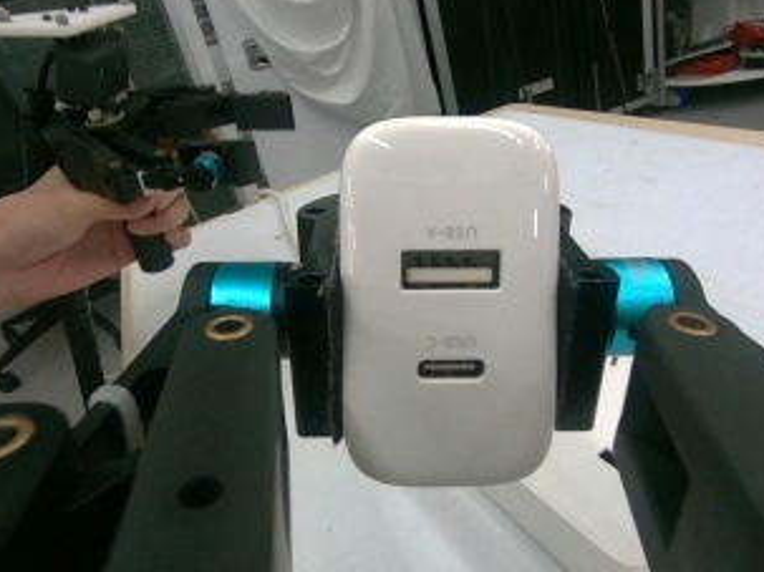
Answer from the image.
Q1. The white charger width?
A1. 3.5cm, roughly.

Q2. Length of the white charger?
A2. About 5.9cm, I think.

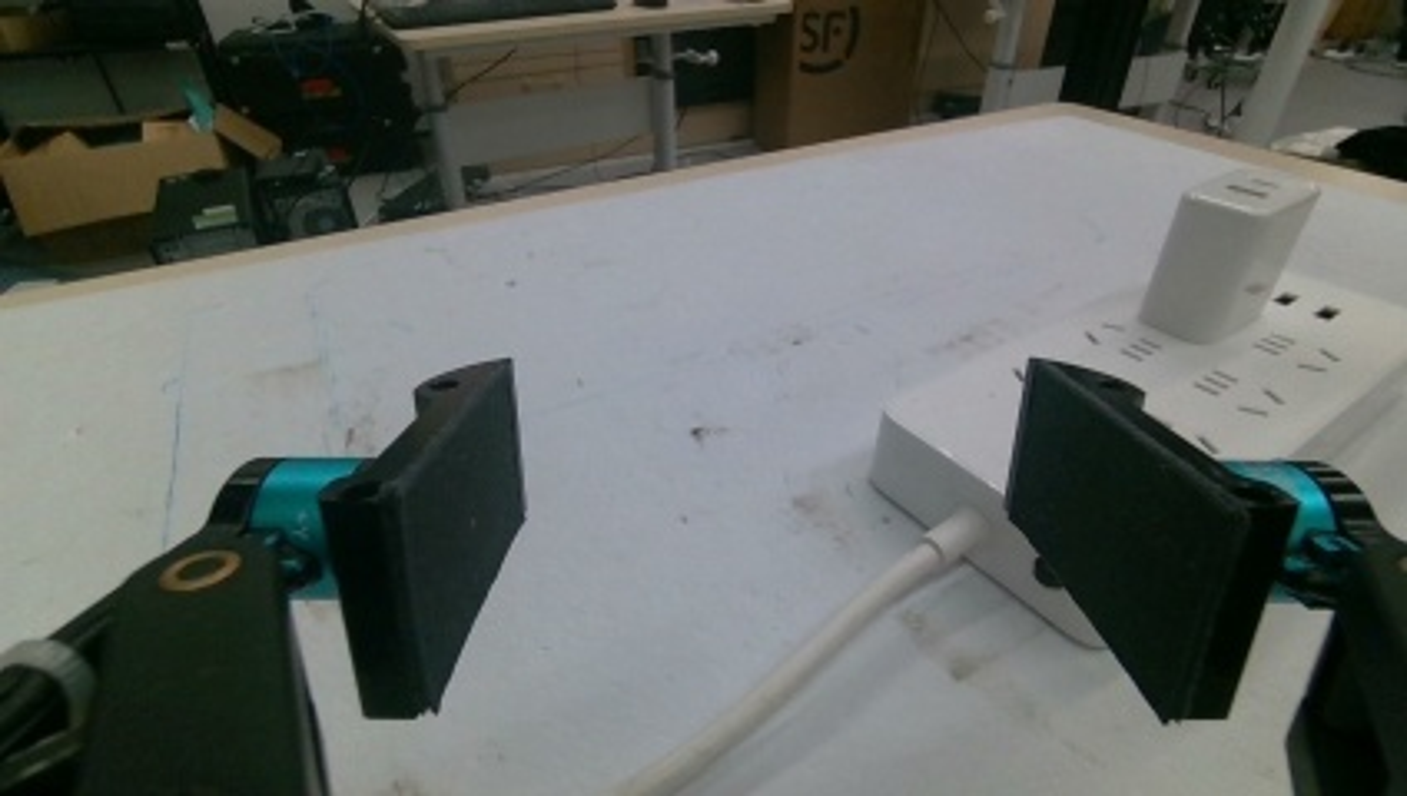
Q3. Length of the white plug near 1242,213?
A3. About 6.3cm, I think.

